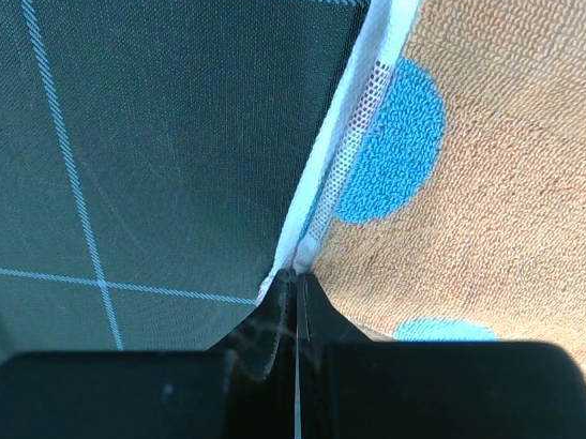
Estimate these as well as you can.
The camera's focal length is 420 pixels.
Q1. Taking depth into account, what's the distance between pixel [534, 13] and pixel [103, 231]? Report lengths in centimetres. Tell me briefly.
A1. The 3D distance between pixel [534, 13] and pixel [103, 231] comes to 14.4 cm.

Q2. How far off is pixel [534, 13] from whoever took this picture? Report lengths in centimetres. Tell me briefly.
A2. The estimated depth of pixel [534, 13] from the camera is 9.5 cm.

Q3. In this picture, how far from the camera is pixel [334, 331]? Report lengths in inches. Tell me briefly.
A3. Along the camera's viewing axis, pixel [334, 331] is 3.6 in out.

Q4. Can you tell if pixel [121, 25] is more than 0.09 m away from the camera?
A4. yes

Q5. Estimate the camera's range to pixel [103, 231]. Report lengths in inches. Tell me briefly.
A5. Relative to the camera, pixel [103, 231] sits at a depth of 5.9 in.

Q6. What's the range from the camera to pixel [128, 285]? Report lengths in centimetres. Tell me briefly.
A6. The distance from the camera to pixel [128, 285] is 16.5 cm.

